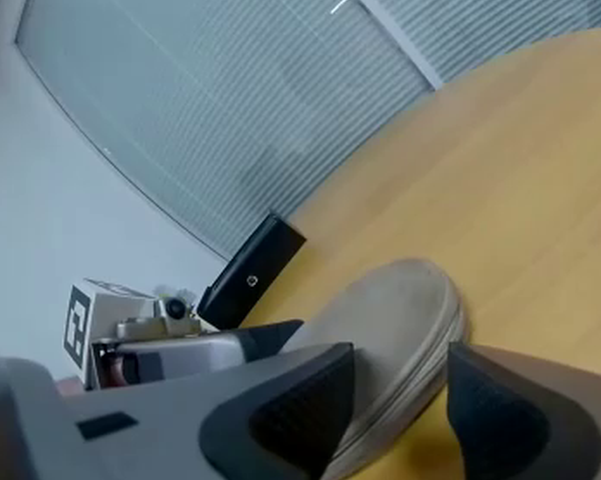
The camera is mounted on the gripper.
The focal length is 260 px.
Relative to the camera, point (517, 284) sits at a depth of 11.0 cm.
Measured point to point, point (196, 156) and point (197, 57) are 33.0 cm apart.
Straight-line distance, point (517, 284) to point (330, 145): 77.1 cm.
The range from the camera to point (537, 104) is 16.8 cm.
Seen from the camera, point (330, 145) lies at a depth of 80.7 cm.
